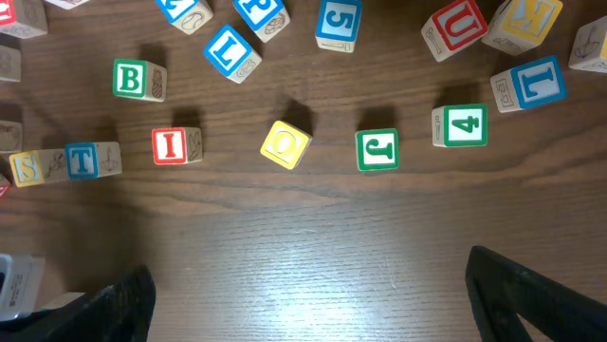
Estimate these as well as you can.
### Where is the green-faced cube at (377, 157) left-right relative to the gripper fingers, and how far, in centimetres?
5.7 centimetres to the right, more or less.

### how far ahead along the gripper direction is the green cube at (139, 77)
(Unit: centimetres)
18.4 centimetres forward.

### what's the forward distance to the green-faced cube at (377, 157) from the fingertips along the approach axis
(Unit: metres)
About 0.141 metres along the axis.

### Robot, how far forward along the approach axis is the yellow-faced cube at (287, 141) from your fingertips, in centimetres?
Around 15.3 centimetres forward.

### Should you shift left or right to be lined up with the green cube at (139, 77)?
Confirmed: left.

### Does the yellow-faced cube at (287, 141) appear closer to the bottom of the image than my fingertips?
No.

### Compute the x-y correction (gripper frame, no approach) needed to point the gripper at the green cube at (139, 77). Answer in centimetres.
You'd move 13.2 centimetres to the left and 3.6 centimetres up.

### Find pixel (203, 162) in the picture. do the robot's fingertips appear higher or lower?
The robot's fingertips are lower in the picture.

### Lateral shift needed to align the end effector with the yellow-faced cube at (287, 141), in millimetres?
Approximately 11 millimetres to the left.

